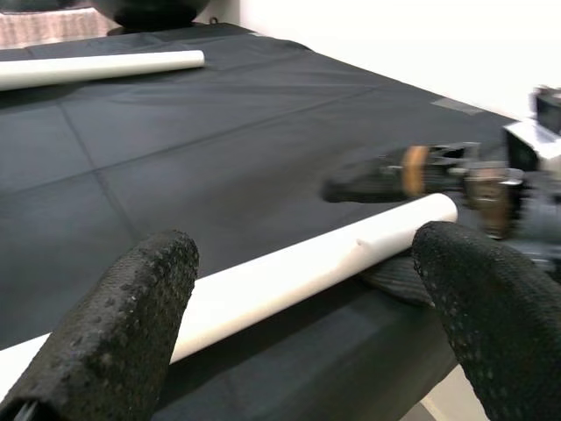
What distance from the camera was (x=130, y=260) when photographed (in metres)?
0.074

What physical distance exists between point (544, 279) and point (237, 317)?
17.3cm

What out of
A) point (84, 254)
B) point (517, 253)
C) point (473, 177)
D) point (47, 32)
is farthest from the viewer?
point (47, 32)

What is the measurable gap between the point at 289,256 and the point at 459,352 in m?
0.163

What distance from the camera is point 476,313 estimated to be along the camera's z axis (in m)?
0.074

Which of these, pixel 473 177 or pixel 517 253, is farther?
pixel 473 177

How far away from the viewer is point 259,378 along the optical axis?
8.34 inches

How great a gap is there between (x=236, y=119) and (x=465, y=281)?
484mm

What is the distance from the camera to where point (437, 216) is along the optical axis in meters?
0.261

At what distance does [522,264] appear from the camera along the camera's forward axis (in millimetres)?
71

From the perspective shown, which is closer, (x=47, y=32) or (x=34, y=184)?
(x=34, y=184)

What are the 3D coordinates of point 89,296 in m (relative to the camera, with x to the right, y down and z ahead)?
(-0.036, 0.016, 0.066)

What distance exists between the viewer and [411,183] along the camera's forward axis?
0.734 ft

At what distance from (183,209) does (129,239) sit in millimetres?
58

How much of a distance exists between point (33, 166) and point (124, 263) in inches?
16.00

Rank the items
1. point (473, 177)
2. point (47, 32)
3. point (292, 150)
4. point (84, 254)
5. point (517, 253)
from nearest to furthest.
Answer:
point (517, 253), point (473, 177), point (84, 254), point (292, 150), point (47, 32)

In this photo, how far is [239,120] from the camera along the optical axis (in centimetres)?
52.4

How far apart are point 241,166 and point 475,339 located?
35.8 cm

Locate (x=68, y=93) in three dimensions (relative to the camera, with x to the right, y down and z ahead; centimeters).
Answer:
(-35.2, -19.3, 58.5)

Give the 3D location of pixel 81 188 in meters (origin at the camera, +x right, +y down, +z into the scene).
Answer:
(-0.204, -0.023, 0.363)

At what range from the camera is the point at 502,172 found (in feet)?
0.631

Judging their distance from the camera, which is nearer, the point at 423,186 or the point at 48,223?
the point at 423,186

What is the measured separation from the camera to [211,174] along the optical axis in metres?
0.393
